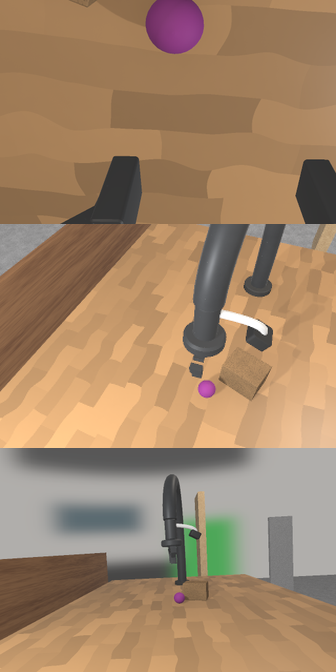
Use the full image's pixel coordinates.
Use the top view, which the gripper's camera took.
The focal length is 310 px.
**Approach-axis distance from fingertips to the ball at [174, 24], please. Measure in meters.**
0.117 m.

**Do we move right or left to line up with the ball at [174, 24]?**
Left.

